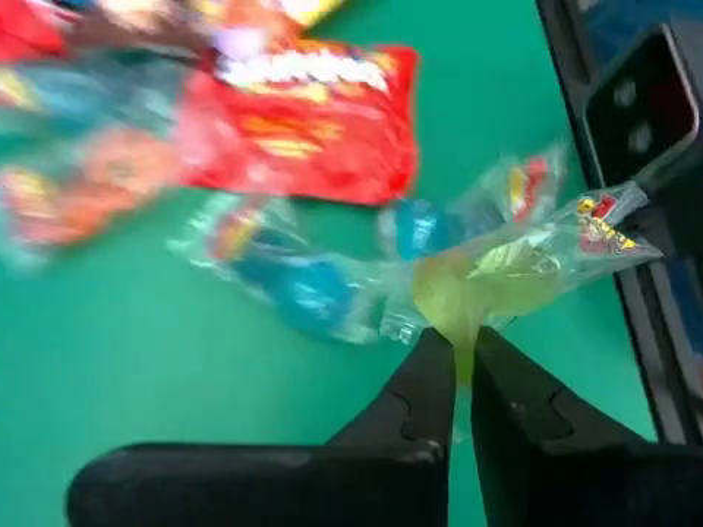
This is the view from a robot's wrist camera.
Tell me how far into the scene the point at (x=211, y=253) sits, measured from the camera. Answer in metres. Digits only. 0.153
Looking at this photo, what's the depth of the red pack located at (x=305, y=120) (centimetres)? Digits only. 16.2
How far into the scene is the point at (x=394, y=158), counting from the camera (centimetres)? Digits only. 16.1
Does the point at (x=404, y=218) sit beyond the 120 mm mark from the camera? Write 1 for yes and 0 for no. 1
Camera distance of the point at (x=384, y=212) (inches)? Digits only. 6.3
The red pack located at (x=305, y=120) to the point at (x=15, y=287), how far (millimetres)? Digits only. 101
